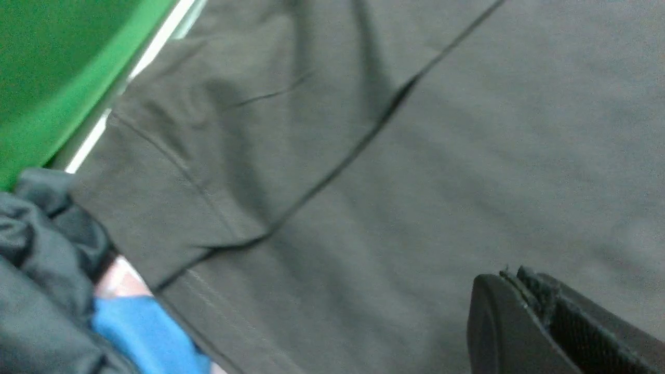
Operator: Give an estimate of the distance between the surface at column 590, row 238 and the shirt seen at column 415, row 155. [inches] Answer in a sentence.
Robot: The distance is about 3.7 in.
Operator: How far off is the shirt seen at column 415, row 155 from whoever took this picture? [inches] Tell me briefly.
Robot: Depth: 9.6 in.
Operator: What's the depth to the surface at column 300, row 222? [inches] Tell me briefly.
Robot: Depth: 10.2 in.
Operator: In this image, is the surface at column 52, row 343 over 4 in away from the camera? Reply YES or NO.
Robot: YES
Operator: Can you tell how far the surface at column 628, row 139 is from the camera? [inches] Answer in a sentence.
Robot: The depth is 9.3 in.
